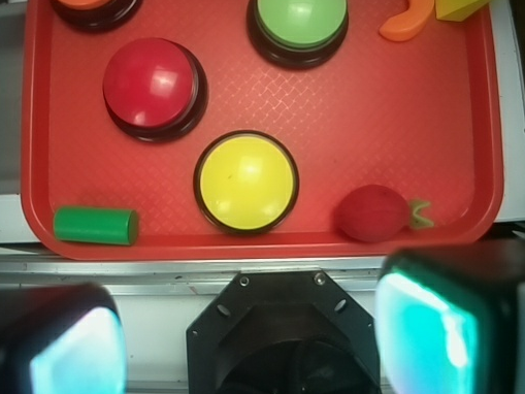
the red button at <149, 75> distance from the red tray at <400, 117> ... 21.2 cm.
the red button at <149, 75> aperture needed ... 7.1 cm.
the red button at <149, 75> camera range ... 25.2 cm.
